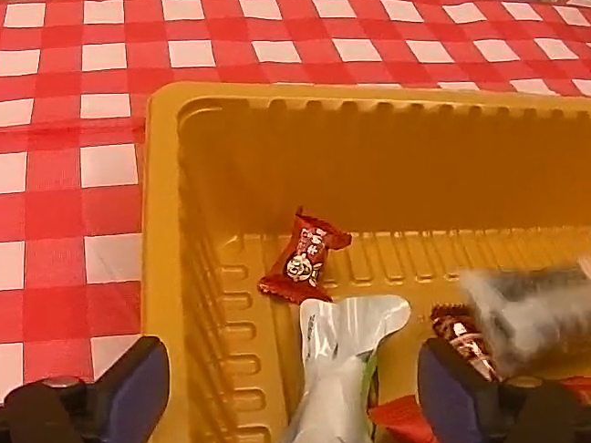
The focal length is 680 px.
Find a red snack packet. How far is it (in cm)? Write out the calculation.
Pixel: (291, 277)
Endpoints: (289, 301), (328, 225)
Size in pixels = √((328 − 289)² + (301 − 225)²) = 85 px
True size ≈ 3.6 cm
Depth = focal length × true size ÷ size in pixels = 680 × 3.6 ÷ 85 = 28.8 cm
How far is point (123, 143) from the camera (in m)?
0.338
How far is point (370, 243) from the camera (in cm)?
31.2
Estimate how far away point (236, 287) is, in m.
0.284
